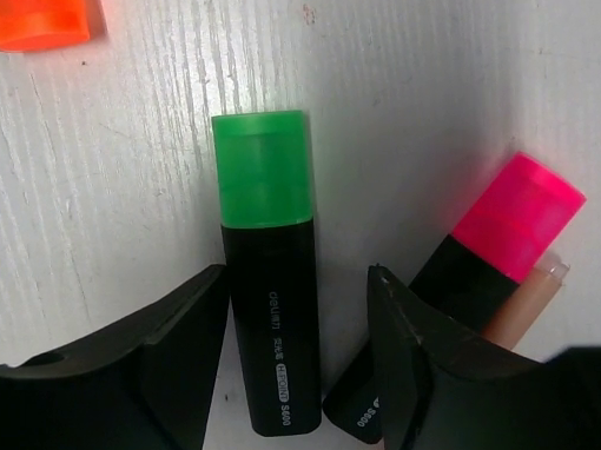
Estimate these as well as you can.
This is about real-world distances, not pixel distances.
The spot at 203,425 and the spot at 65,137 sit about 9.4 cm from each other.
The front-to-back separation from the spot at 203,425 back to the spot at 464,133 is 2.4 cm.
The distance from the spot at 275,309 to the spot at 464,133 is 7.9 cm.
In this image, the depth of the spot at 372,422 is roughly 15.3 cm.
